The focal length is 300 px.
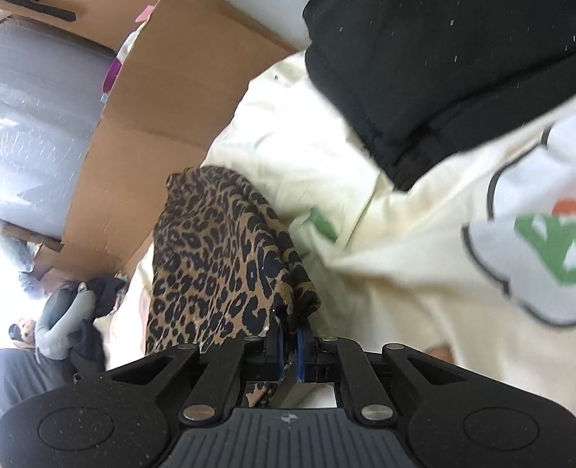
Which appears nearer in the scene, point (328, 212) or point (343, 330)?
point (343, 330)

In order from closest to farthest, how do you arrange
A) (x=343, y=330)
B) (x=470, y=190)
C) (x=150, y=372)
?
(x=150, y=372)
(x=470, y=190)
(x=343, y=330)

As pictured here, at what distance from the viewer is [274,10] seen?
34.1 cm

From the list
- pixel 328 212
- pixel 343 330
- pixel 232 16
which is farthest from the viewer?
pixel 232 16

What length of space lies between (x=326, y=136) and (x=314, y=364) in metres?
0.21

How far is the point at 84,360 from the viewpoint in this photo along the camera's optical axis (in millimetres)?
652

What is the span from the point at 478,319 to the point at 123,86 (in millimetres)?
499

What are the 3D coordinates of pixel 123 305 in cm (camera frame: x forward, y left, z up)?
(66.8, 41.8, -17.4)

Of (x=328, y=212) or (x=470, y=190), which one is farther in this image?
(x=328, y=212)

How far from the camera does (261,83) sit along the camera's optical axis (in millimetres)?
364

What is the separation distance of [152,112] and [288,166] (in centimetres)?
29.7

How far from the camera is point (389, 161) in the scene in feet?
0.63

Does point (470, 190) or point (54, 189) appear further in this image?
point (54, 189)

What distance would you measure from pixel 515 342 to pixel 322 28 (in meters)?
0.32

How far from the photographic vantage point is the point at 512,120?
0.414ft

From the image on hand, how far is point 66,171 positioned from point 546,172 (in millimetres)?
854

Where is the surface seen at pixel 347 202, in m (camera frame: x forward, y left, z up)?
(0.217, -0.043, 0.023)

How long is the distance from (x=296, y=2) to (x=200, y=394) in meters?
0.46

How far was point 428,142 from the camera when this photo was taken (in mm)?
169

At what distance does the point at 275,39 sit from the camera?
37.3 centimetres

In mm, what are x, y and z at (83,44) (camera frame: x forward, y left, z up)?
(578, 576, 549)

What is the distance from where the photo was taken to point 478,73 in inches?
5.22

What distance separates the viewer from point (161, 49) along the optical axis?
1.107ft
